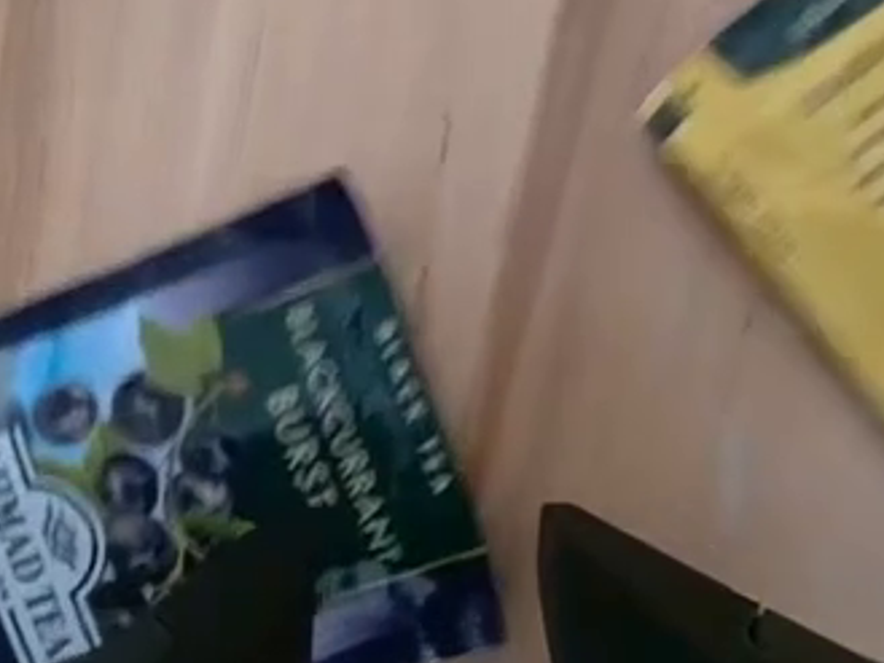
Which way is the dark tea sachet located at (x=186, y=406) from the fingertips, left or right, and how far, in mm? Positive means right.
-32
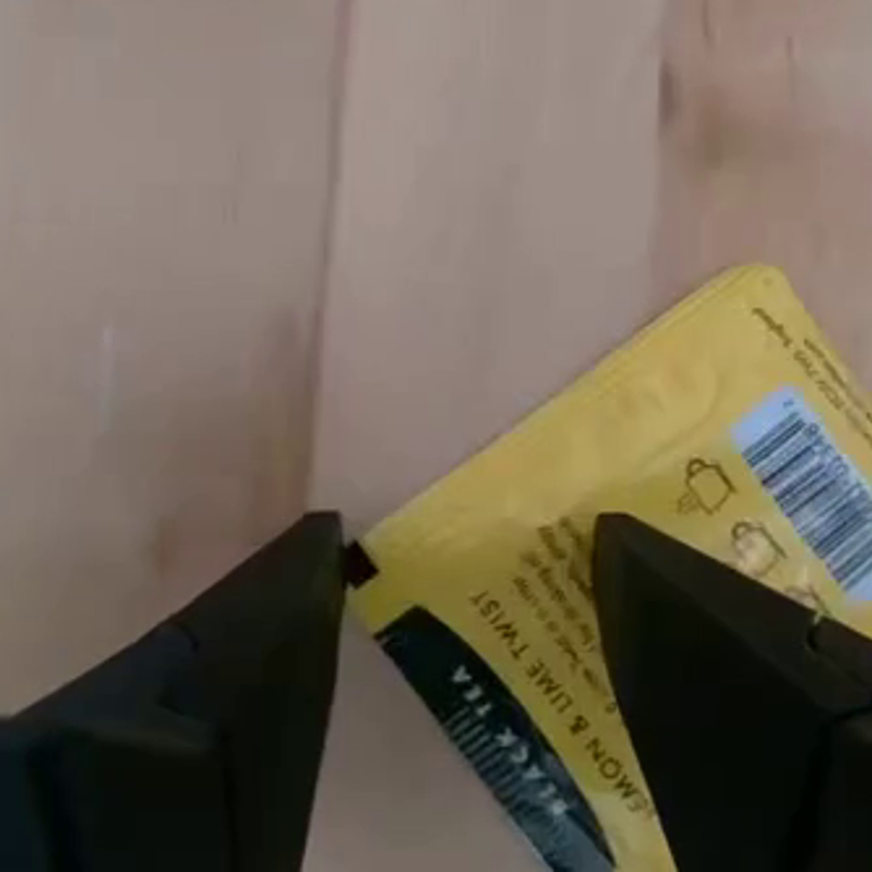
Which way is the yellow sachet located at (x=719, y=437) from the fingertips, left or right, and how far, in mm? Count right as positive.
33
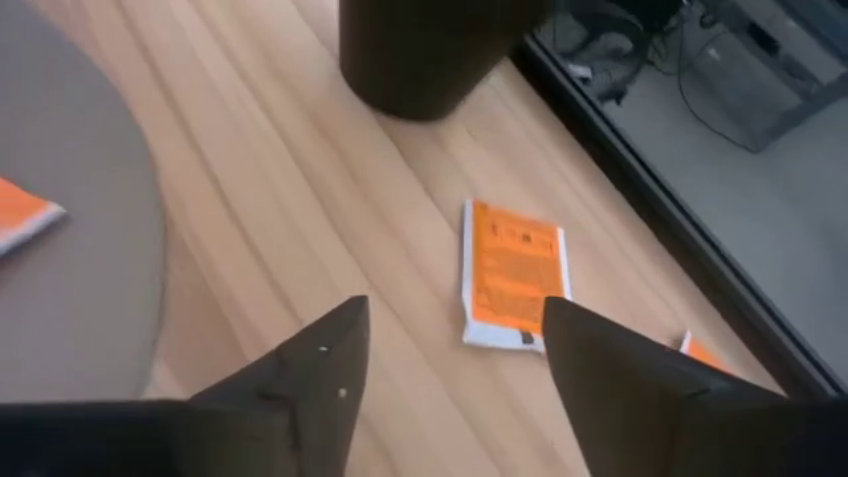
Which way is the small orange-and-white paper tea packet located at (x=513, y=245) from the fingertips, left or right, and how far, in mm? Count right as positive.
39
